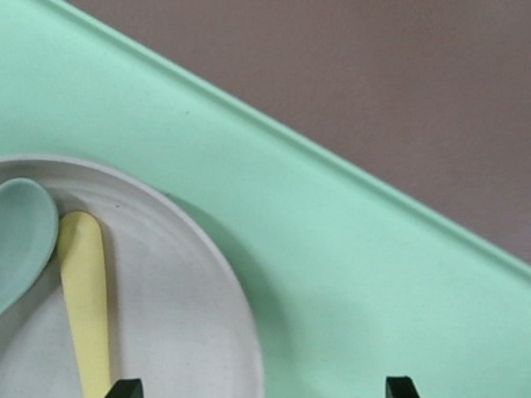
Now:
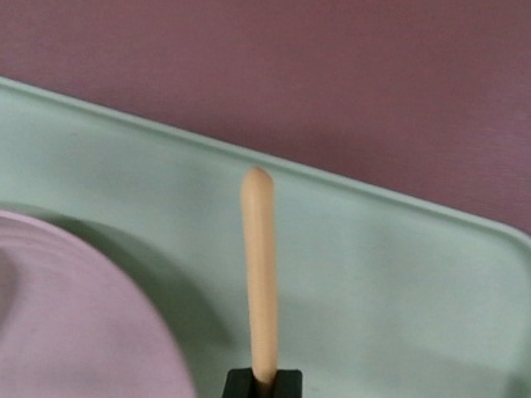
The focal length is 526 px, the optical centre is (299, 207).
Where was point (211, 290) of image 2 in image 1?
[285, 289]
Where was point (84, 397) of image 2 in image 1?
[134, 365]
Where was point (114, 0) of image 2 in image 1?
[256, 4]
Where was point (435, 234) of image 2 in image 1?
[496, 282]
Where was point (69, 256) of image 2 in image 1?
[156, 227]
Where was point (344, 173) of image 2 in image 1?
[430, 211]
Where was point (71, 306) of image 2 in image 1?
[143, 275]
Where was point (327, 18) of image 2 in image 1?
[445, 74]
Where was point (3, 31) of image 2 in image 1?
[139, 2]
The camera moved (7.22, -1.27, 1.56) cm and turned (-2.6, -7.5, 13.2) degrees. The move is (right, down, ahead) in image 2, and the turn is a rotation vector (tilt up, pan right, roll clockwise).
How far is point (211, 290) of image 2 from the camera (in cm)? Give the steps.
In image 1: (285, 289)
Lens distortion: small
Corrected for the turn = (285, 289) rotated by (2.6, 7.5, -13.2) degrees = (370, 258)
Shift in x = 370 − 211 = 159 px
Pixels from centre = 370 − 299 = 71 px
Depth = (focal length × move right − pixels from centre × move ahead) ÷ shift = (526 × 7.22 − 71 × 1.56) ÷ 159 = (3797.72 − 110.76) ÷ 159 = 3686.96 ÷ 159 = 23.2 cm
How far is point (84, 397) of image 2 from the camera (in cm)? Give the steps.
In image 1: (134, 365)
Lens distortion: small
Corrected for the turn = (134, 365) rotated by (2.6, 7.5, -13.2) degrees = (244, 360)
Shift in x = 244 − 84 = 160 px
Pixels from centre = 244 − 299 = -55 px
Depth = (focal length × move right − pixels from centre × move ahead) ÷ shift = (526 × 7.22 − (-55) × 1.56) ÷ 160 = (3797.72 − (-85.8)) ÷ 160 = 3883.52 ÷ 160 = 24.3 cm
